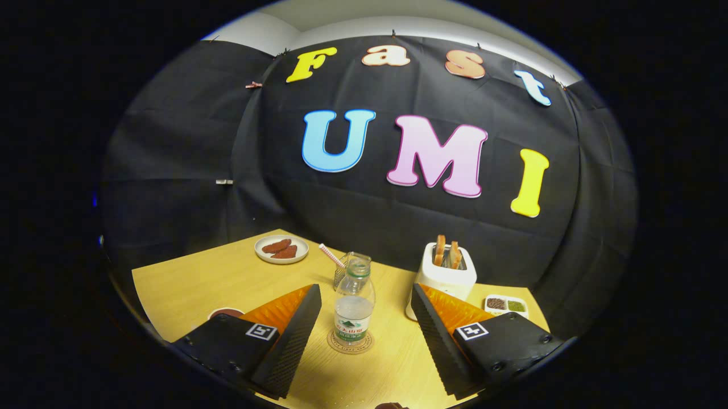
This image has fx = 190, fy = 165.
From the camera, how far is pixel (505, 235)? 22.0in.
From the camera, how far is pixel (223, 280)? 14.7in.
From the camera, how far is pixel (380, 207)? 26.2in.
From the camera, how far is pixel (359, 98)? 24.9in.
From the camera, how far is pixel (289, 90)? 28.6in.
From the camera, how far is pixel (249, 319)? 3.0in.
